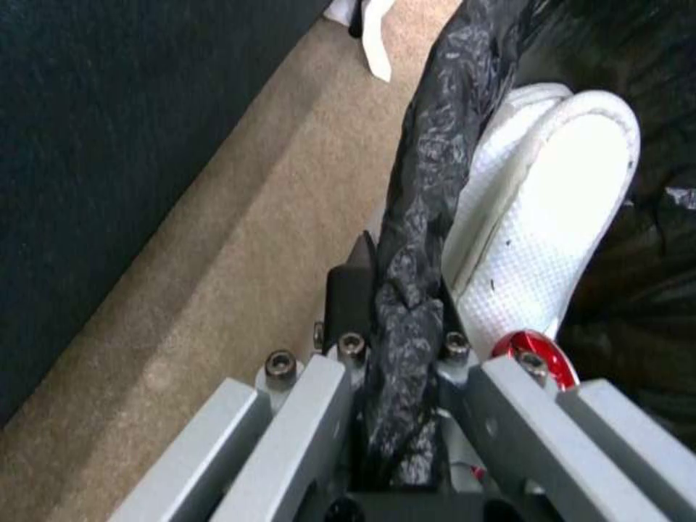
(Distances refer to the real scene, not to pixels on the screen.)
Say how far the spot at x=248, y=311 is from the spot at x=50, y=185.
11.6 in
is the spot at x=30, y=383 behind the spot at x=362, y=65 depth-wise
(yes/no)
no
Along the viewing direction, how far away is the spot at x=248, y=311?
16.4 in
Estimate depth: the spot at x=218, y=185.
18.0 in
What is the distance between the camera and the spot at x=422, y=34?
27.9 in
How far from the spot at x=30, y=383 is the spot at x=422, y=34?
28.6 in
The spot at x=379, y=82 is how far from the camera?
24.4 in
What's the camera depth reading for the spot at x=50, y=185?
5.1 in
